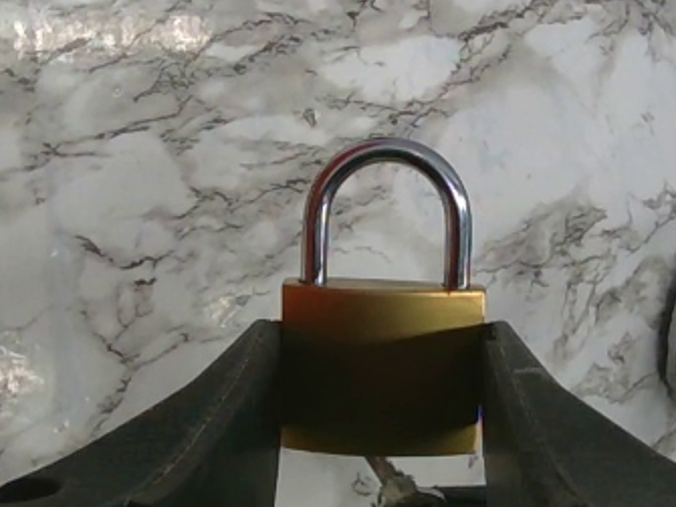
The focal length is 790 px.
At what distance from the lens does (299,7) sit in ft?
0.920

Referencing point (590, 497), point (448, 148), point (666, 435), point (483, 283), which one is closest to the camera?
point (590, 497)

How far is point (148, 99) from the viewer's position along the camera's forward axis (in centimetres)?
25.0

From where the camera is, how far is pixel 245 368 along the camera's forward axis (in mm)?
119

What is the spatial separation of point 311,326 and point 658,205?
0.377m

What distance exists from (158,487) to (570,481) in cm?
4.0

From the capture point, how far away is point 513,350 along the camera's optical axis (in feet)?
0.410

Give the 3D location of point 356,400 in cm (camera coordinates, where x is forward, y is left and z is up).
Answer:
(14.1, -0.3, -2.6)

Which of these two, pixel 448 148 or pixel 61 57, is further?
pixel 448 148

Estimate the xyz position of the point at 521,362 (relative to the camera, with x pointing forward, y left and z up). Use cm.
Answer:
(11.7, -2.8, -1.6)

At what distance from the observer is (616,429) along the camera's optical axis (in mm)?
91

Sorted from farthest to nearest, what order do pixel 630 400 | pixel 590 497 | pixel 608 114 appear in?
pixel 630 400
pixel 608 114
pixel 590 497

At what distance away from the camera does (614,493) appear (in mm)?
70

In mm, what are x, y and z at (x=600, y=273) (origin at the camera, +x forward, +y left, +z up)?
(426, -145, -11)

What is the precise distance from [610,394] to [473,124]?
19.9 cm

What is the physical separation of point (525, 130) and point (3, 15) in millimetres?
234

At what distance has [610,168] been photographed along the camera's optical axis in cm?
42.2

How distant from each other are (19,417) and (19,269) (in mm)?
43

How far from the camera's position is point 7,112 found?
225mm

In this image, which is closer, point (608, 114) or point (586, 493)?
point (586, 493)

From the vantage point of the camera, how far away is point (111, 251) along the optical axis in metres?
0.248

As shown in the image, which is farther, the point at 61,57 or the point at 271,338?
the point at 61,57

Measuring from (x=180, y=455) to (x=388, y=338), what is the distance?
57 millimetres
